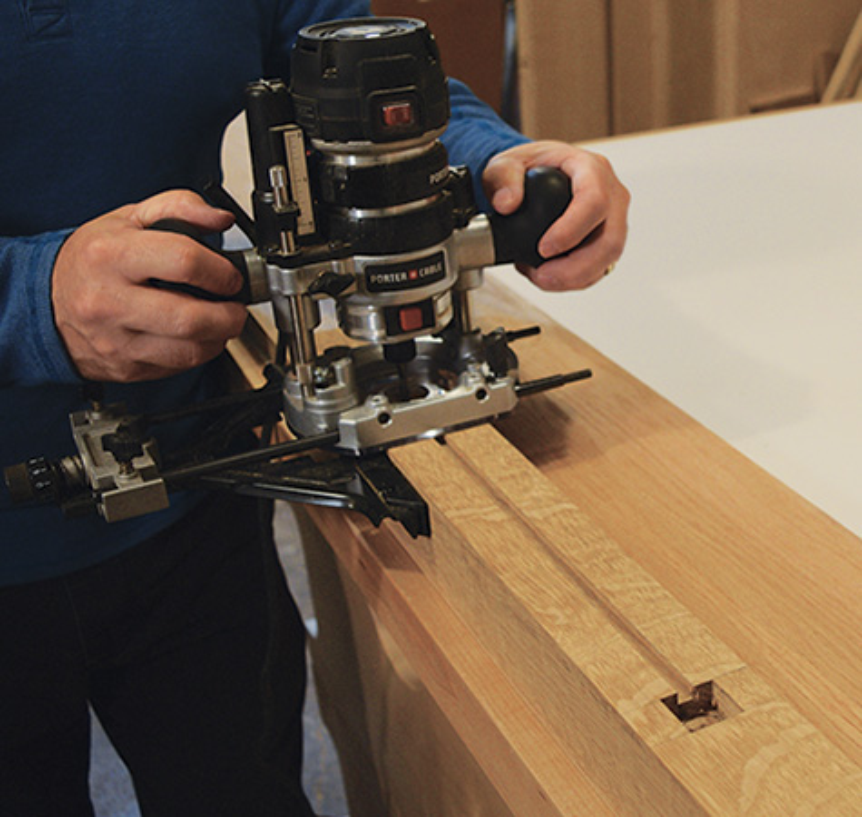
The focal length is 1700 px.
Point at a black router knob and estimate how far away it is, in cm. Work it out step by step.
Position in the image: (530, 216)
Endpoints: (503, 262), (559, 171)
Size in pixels = √((559 - 503)² + (262 - 171)²) = 107 px
Real size ≈ 6.8 cm
Depth = focal length · real size / size in pixels = 1700 · 6.8 / 107 = 108.0 cm
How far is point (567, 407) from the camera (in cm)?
115.4
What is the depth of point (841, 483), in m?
1.070
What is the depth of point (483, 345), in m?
1.097
